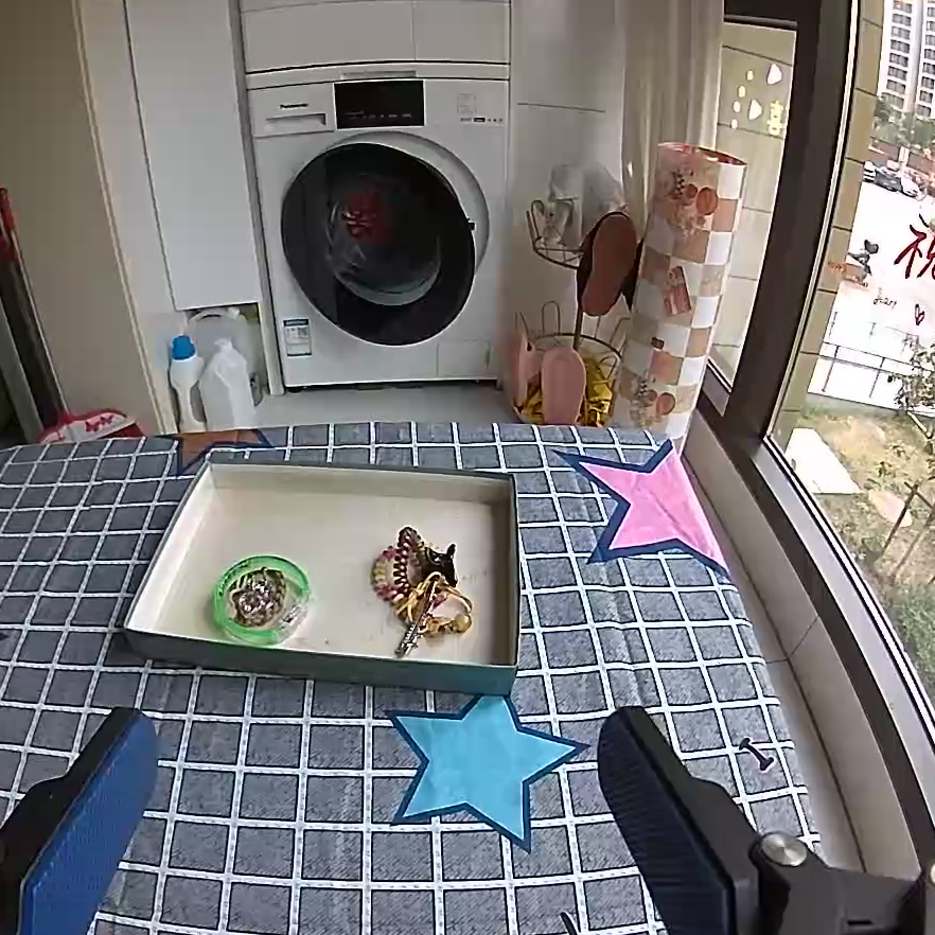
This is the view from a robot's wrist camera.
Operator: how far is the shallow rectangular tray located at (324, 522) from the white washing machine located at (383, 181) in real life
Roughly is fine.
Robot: Estimated: 99 centimeters.
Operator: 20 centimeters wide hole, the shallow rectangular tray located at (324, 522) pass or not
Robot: no
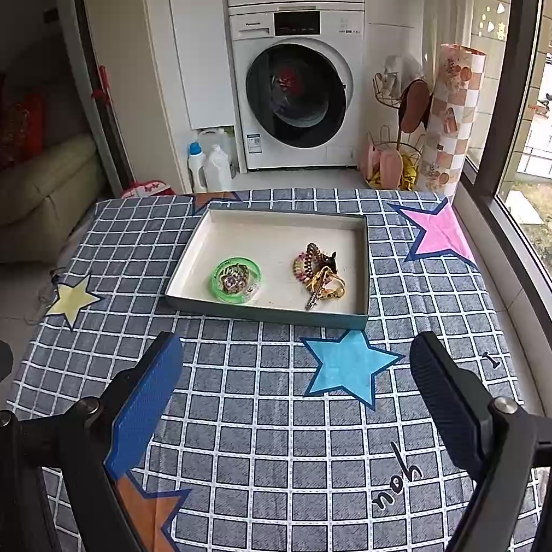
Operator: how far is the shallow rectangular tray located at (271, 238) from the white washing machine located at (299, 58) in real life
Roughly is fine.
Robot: Estimated: 99 centimeters.
